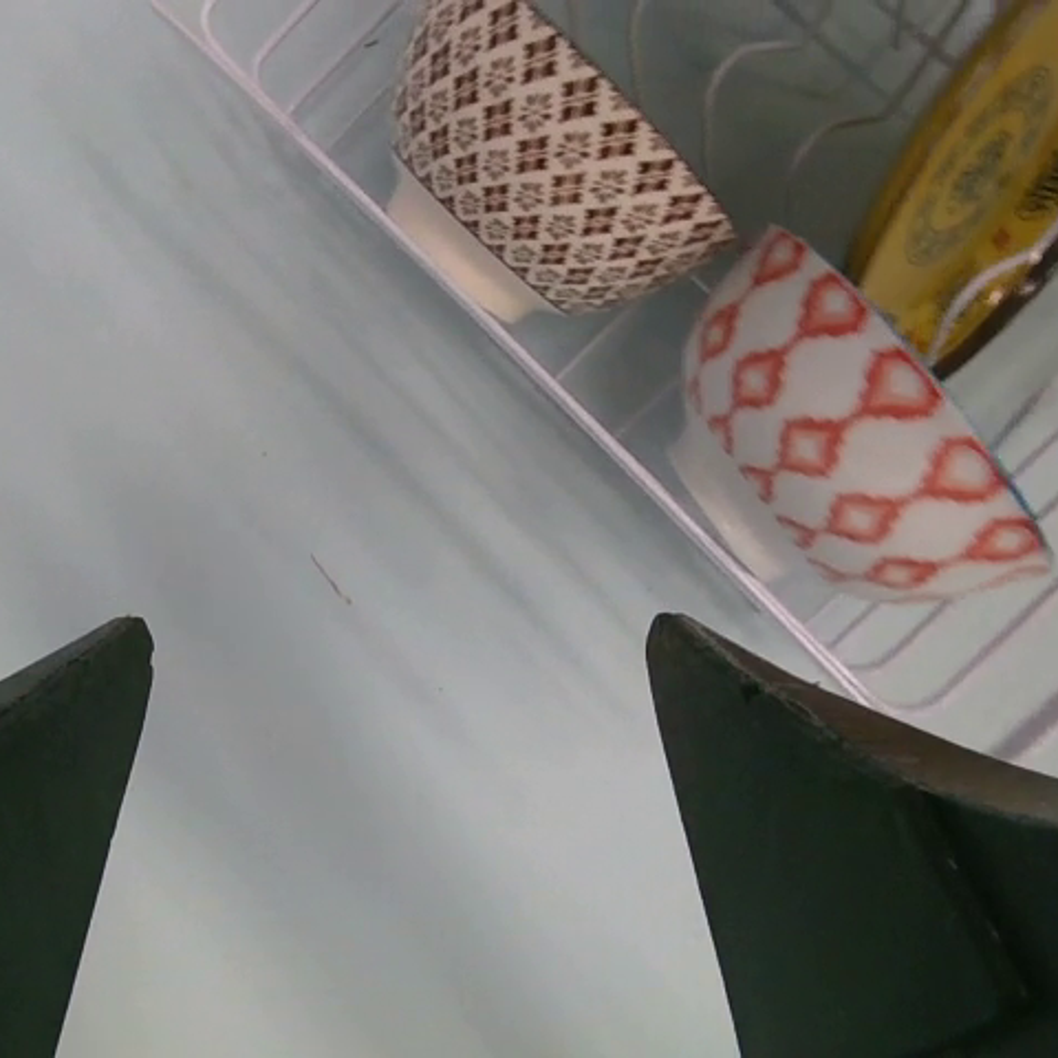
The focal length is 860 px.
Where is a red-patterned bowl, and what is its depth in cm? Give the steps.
Position in the image: (843, 430)
Endpoints: (721, 284), (961, 594)
Apparent span = √((961 − 721)² + (594 − 284)²) = 392 px
Physical span ≈ 9.7 cm
Distance = focal length × physical span ÷ apparent span = 860 × 9.7 ÷ 392 = 21.3 cm
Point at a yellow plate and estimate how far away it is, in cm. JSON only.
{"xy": [988, 131], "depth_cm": 23.1}
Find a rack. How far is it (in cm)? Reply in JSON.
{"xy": [812, 87], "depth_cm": 31.7}
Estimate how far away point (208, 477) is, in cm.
34.2
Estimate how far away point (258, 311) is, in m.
0.339
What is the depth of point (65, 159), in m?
0.349
